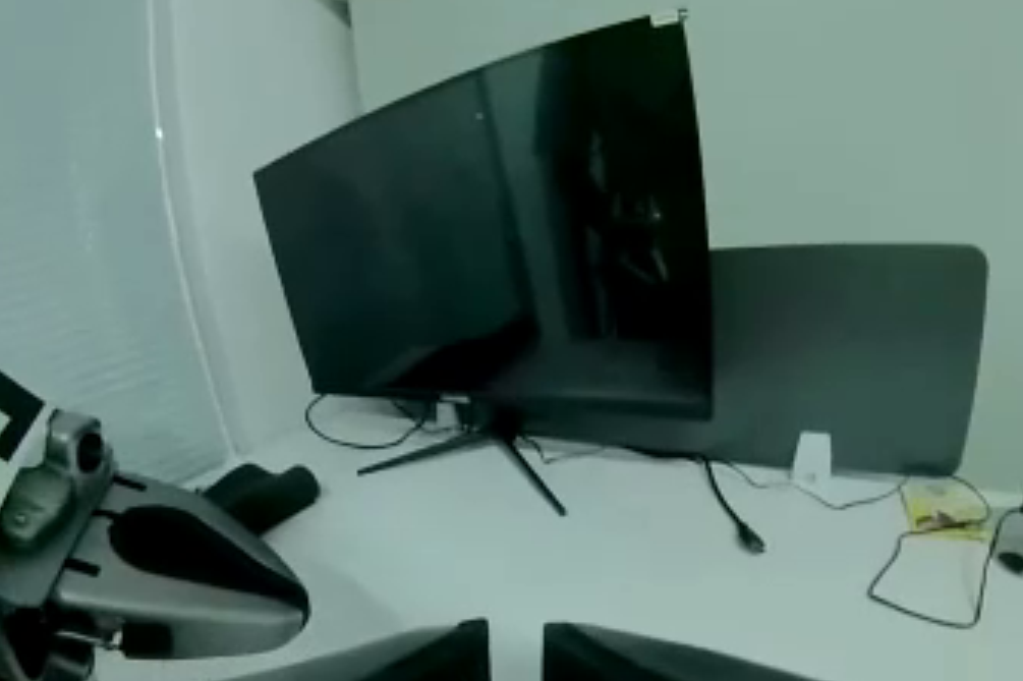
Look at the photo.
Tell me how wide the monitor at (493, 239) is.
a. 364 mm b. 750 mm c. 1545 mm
a
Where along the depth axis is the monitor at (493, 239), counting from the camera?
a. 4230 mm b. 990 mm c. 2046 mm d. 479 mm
d
